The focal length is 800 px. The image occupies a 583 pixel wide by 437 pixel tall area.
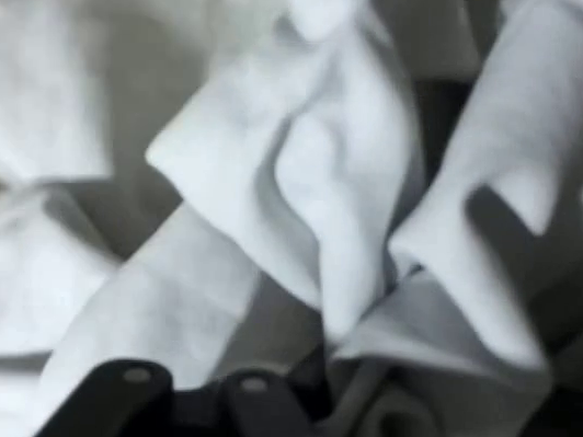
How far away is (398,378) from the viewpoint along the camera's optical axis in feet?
0.406

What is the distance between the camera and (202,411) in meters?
0.119

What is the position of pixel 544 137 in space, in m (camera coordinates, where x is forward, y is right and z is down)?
(0.127, 0.038, -0.012)

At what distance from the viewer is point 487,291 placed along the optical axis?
4.79 inches

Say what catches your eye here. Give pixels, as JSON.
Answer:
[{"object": "cloth", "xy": [163, 299]}]

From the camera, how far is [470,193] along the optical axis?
0.126 meters

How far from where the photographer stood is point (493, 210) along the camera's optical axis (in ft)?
0.419

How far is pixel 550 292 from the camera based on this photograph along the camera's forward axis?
137 millimetres

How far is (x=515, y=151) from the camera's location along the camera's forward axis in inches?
4.99

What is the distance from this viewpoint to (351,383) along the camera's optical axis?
0.398 ft
